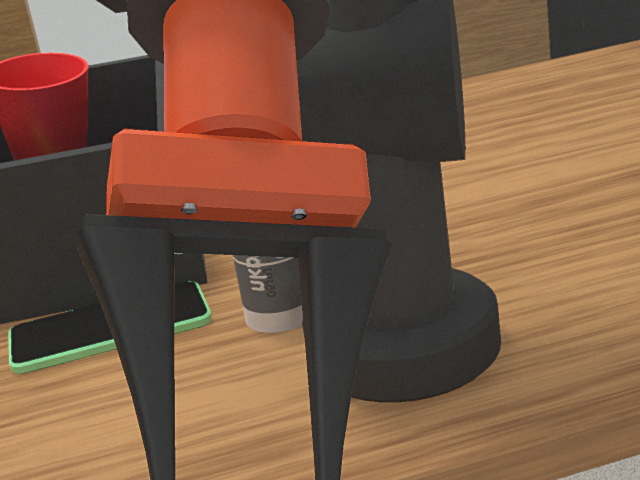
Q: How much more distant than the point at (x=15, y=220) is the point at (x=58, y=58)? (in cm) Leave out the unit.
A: 19.9
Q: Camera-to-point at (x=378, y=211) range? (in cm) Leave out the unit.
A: 59.3
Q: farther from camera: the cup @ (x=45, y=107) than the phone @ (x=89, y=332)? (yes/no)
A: Yes
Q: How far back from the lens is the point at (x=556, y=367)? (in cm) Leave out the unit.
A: 62.8
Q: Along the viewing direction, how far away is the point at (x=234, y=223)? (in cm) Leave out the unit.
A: 32.7
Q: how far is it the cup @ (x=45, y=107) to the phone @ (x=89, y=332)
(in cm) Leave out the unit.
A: 25.2
